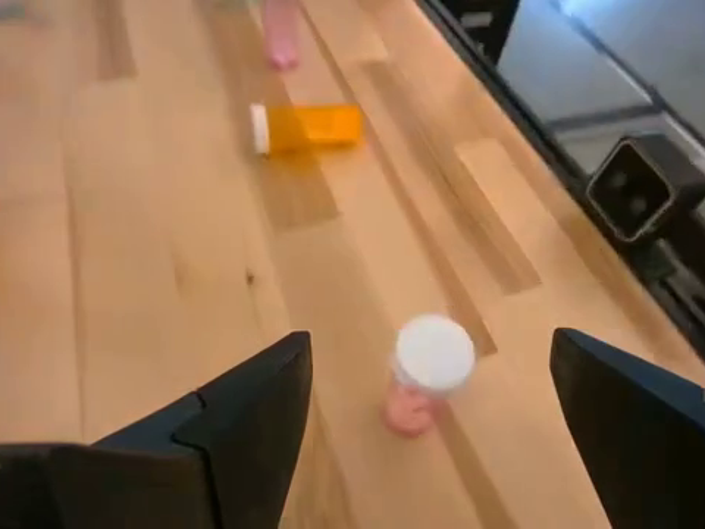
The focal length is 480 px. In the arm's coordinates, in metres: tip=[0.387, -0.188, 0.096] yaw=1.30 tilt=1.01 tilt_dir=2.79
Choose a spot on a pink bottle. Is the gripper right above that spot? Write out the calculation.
Pink bottle: pixel (425, 373)
Spot straight below the gripper: (382, 473)
Offset right in the picture ≈ 0.006 m
Offset up in the picture ≈ 0.014 m
Picture right, in the arm's axes = (cos(yaw), sin(yaw)) = (cos(1.30), sin(1.30)) = (0.267, 0.964)
Picture up, in the arm's axes = (-sin(yaw), cos(yaw)) = (-0.964, 0.267)
Move = offset right * picture right + offset up * picture up = 0.006 * (0.267, 0.964) + 0.014 * (-0.964, 0.267) = (-0.012, 0.010) m
New position = tip + move = (0.387, -0.188) + (-0.012, 0.010) = (0.375, -0.178) m
Length of the move = sqrt((-0.012)^2 + 0.010^2) = 0.016 m
Lined up (within 0.02 m)? 0.016 < 0.02, so yes
